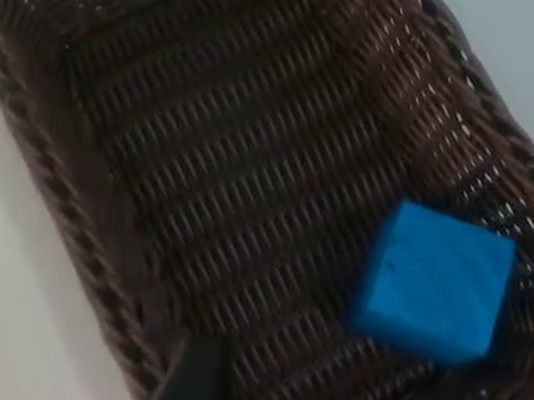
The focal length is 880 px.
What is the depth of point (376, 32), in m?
0.415
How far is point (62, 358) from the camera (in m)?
0.401
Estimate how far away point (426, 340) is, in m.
0.348
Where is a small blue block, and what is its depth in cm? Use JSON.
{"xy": [429, 297], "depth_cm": 34.7}
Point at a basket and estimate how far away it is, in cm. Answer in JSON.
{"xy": [228, 65], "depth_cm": 43.9}
